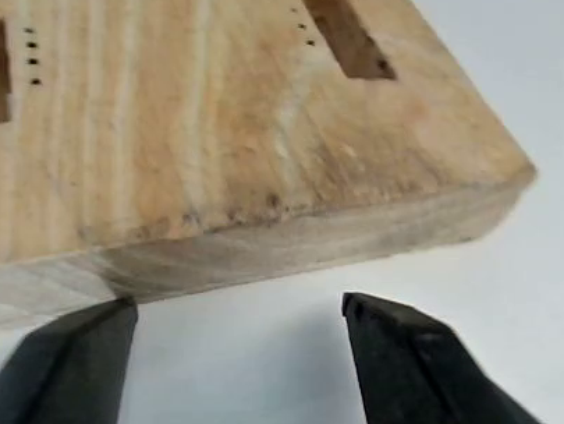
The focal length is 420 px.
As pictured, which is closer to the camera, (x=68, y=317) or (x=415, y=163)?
(x=68, y=317)

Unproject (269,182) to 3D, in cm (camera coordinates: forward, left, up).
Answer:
(9.5, 0.3, 0.7)

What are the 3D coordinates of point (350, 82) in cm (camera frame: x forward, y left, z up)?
(11.8, -1.8, 3.4)

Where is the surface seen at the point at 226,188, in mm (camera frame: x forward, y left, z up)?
(92, 12, 5)

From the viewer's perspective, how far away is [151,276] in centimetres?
9.6

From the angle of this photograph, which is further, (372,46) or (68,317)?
(372,46)

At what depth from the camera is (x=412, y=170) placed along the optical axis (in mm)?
105

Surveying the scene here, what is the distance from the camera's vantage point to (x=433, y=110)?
11.8cm

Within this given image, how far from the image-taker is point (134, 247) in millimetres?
84

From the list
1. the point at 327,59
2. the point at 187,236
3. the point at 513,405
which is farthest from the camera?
the point at 327,59

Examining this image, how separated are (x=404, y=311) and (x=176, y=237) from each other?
0.047 metres

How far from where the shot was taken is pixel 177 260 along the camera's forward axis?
0.305ft

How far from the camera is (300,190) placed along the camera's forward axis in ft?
0.312

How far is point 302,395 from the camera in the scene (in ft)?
0.325

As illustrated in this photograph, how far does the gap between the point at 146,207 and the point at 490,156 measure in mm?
86

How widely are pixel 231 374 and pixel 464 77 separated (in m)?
0.106

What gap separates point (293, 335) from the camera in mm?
108

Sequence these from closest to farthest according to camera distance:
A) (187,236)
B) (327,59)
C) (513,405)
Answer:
(513,405) < (187,236) < (327,59)

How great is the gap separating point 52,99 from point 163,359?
0.220ft

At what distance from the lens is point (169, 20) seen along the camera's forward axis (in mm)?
118

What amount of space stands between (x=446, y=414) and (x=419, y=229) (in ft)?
0.216

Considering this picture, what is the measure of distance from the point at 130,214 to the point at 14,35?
0.062 metres

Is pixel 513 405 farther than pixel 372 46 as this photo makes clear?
No
